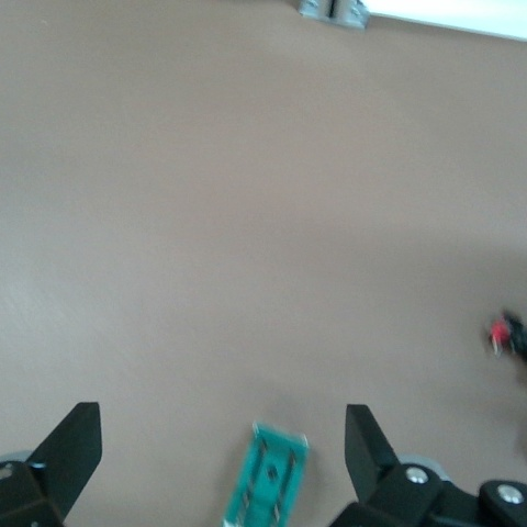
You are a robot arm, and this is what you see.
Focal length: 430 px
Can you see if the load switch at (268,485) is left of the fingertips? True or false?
false
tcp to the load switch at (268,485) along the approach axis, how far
Estimated 110mm.
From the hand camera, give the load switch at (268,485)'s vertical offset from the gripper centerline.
Roughly 93mm down.
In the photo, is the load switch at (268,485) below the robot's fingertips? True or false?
True.
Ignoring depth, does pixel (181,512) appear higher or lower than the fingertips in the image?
Pixel (181,512) is lower in the image.
